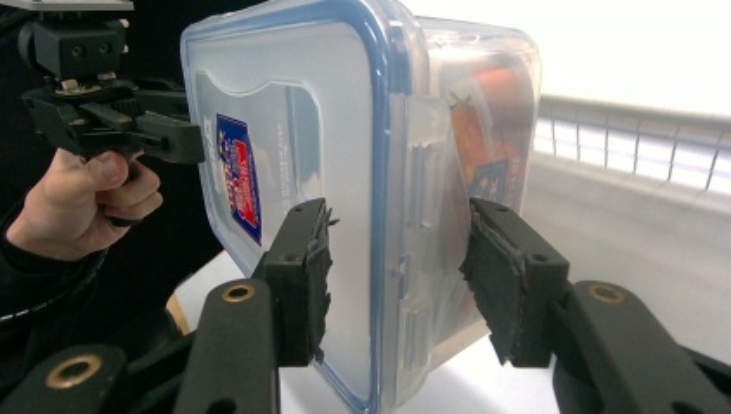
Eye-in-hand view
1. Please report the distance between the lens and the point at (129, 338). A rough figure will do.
48 centimetres
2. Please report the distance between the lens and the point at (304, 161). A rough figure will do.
14 centimetres
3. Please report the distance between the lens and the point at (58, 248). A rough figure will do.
29 centimetres
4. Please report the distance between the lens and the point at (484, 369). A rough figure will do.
29 centimetres
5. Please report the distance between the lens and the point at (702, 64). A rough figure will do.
37 centimetres
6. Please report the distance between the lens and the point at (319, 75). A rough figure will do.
10 centimetres
